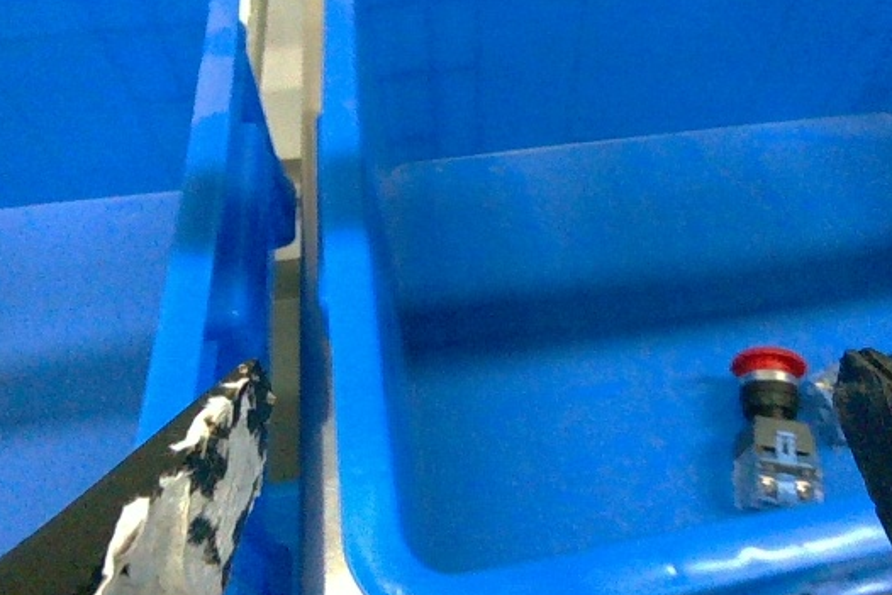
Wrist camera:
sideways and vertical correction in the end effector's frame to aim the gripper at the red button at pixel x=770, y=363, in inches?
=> right: 5.1, down: 6.7
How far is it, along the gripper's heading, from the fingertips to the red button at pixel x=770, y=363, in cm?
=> 19.7
